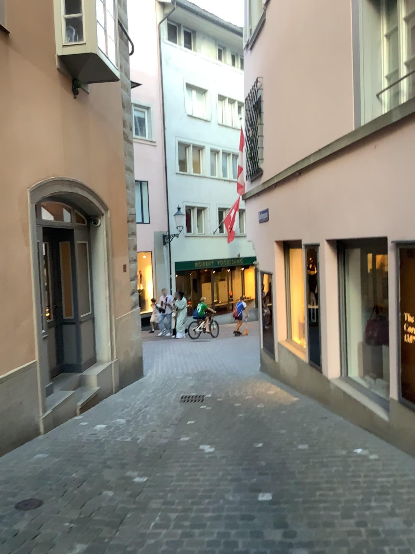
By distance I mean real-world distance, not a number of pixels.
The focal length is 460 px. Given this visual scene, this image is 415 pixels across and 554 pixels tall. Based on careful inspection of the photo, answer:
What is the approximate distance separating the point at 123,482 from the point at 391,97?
4069 millimetres

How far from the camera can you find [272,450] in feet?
13.7

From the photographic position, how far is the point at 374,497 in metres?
3.11

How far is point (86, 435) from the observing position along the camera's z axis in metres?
4.84

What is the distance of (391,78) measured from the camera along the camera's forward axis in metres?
4.30

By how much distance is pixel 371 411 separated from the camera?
188 inches

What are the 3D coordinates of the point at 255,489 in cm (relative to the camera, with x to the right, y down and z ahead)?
(35, 159, 336)

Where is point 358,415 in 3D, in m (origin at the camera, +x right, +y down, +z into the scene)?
(1.61, 1.53, 4.89)

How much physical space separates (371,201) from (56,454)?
378cm

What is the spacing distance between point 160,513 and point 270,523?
725mm

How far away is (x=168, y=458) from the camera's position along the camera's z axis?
161 inches

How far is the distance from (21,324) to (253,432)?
8.50 feet

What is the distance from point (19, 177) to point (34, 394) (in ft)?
7.28

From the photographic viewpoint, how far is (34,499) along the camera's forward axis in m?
3.26

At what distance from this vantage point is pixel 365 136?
434 centimetres

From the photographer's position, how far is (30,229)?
4.76 metres

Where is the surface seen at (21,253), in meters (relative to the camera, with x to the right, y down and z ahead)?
(-1.85, -0.18, 4.61)
